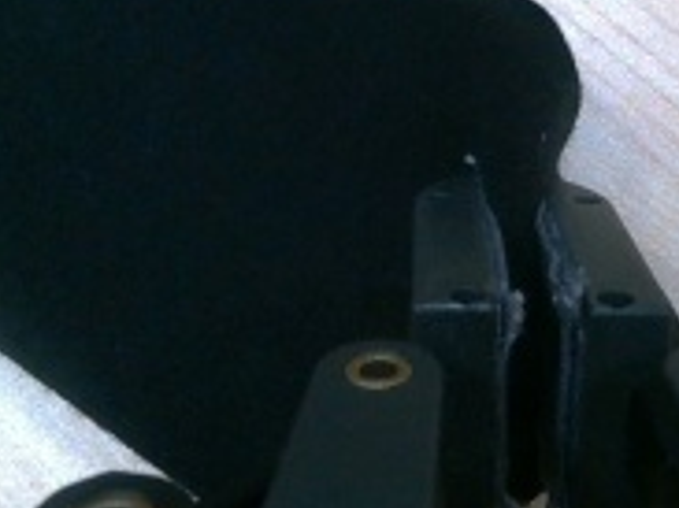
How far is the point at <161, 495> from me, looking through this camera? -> 6 centimeters.
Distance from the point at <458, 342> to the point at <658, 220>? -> 6 centimeters.
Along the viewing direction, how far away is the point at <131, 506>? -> 6 centimeters.
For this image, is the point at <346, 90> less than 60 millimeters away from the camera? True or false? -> False.
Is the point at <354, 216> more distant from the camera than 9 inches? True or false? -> False.
